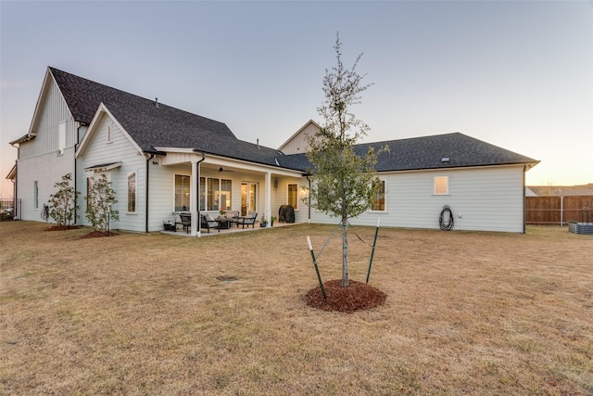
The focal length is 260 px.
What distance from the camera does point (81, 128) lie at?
14148 millimetres

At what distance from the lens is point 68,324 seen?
3.15m

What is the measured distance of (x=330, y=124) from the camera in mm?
4238

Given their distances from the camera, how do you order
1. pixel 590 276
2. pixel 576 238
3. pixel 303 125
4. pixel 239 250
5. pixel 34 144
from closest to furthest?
pixel 590 276
pixel 239 250
pixel 576 238
pixel 34 144
pixel 303 125

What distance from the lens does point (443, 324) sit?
123 inches

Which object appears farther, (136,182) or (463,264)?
(136,182)

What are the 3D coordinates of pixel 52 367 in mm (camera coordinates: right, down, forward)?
(-2166, 1504, 2309)

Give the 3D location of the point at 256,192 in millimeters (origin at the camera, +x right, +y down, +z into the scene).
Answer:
(-2606, -359, 16828)

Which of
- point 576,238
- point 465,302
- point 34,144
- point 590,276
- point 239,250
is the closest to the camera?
point 465,302

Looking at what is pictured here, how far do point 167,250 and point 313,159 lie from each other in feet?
19.2

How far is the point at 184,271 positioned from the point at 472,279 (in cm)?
578

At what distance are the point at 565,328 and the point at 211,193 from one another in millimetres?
13284

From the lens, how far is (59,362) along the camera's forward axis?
2.39 meters

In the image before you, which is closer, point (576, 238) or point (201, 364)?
point (201, 364)

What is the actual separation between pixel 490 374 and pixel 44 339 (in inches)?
173

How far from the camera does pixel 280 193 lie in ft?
58.5

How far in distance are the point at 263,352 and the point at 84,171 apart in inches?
622

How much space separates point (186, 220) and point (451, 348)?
1086 centimetres

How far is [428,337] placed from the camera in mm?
2811

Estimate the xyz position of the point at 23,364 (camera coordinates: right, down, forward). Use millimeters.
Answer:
(-2474, 1512, 2359)

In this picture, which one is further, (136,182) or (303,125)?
(303,125)

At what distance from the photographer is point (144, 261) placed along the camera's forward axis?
21.3 feet

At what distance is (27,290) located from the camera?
4336 mm
